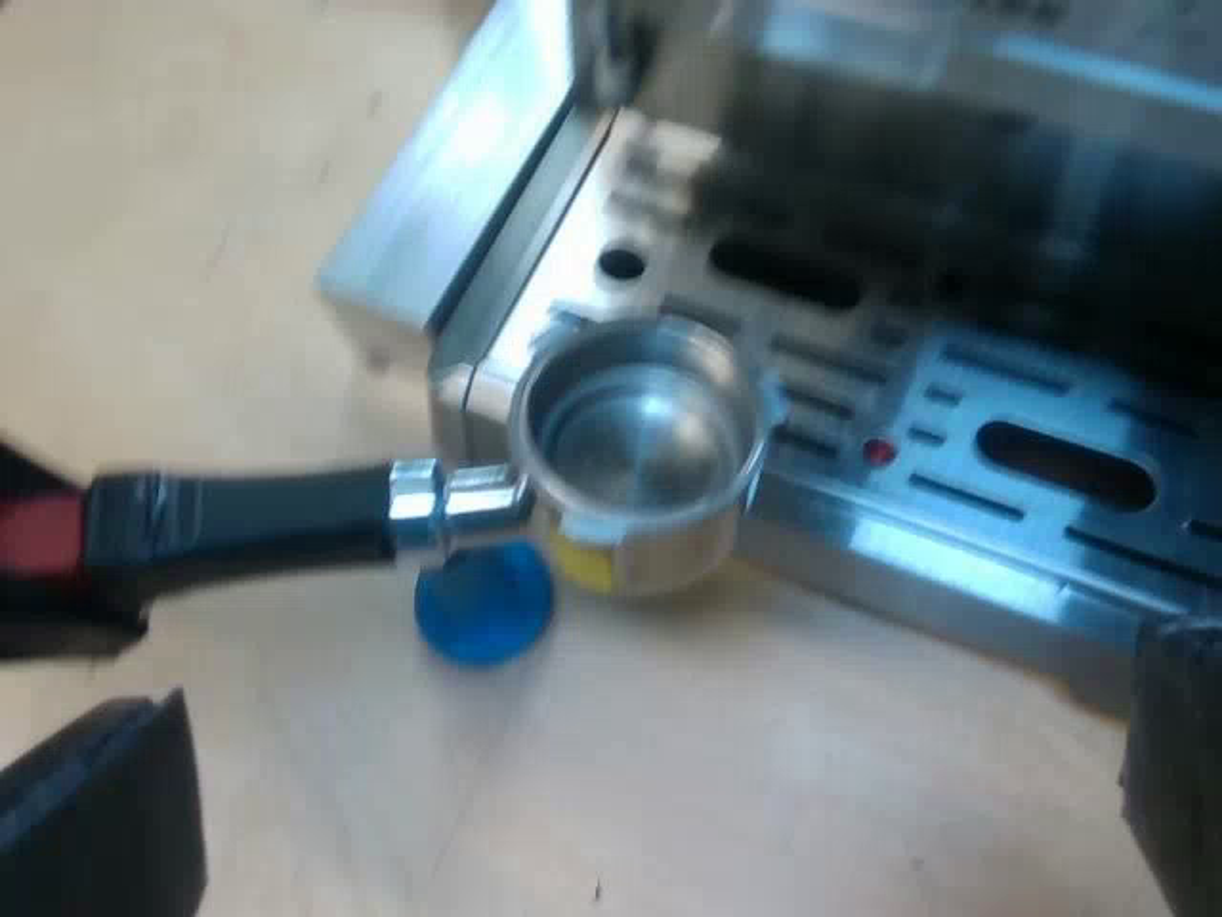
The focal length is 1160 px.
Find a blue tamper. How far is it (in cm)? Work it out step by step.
Pixel: (484, 602)
Edges: (415, 621), (553, 591)
Size in the image = √((553 - 415)² + (621 - 591)²) = 141 px
True size ≈ 5.1 cm
Distance = focal length × true size / size in the image = 1160 × 5.1 / 141 = 42.0 cm
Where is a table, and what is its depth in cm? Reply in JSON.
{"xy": [804, 763], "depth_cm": 39.6}
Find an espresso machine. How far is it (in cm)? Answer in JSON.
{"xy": [955, 230], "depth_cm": 41.0}
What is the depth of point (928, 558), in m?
0.366
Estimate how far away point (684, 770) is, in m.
0.399
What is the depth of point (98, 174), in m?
0.540
